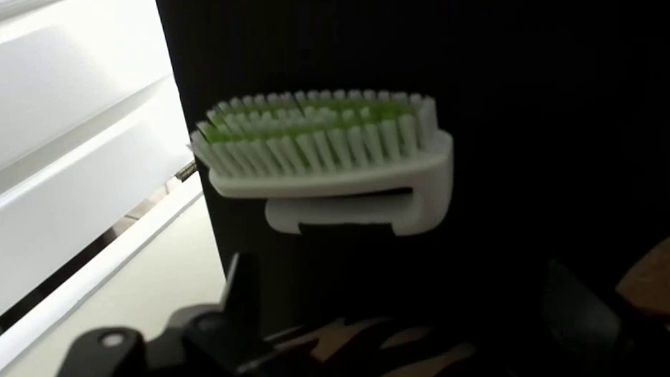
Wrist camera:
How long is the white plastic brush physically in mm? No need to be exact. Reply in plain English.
It's about 103 mm long.
